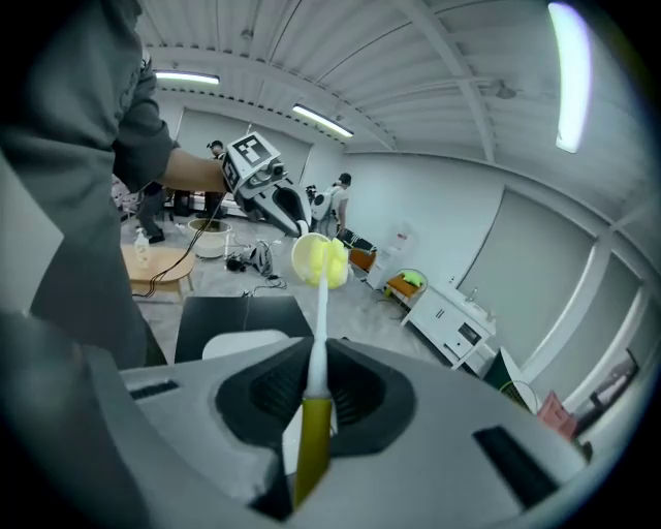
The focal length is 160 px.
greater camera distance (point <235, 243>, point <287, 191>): point <235, 243>
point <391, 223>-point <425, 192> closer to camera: point <425, 192>
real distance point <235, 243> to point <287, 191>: 2.77 m
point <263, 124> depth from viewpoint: 3.01 m
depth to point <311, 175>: 4.15 m
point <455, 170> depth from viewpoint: 1.82 m
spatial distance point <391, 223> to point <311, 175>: 2.77 m
